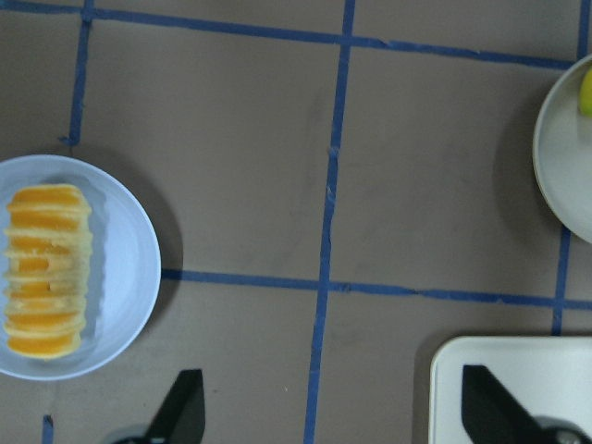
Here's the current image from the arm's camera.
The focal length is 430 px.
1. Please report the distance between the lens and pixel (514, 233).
16.6 in.
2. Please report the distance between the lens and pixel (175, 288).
16.0 in.
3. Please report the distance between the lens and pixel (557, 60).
16.6 in.
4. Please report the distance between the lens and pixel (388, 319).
16.4 in.
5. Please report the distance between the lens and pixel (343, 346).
16.3 in.
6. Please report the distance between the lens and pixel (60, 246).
14.1 in.
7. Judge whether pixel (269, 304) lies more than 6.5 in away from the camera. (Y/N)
Y.
